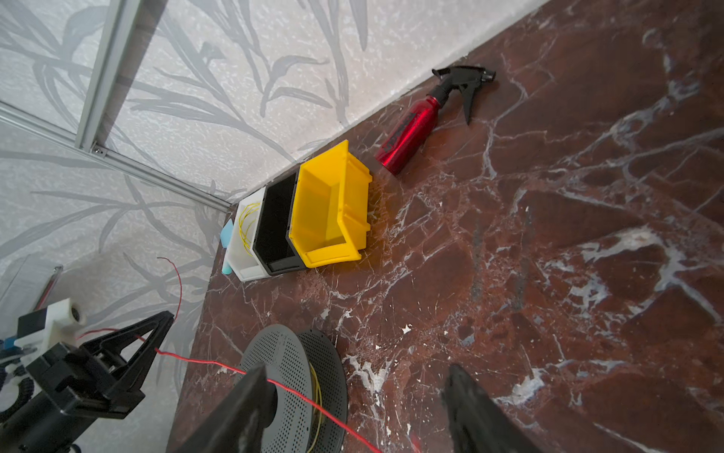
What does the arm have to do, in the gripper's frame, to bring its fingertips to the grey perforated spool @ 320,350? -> left by 4.8 cm, down by 26.1 cm and forward by 22.3 cm
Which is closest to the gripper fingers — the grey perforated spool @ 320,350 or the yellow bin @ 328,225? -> the grey perforated spool
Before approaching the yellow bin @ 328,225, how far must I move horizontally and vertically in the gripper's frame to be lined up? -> left by 4.3 cm and down by 13.3 cm
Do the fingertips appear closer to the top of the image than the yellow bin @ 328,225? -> no
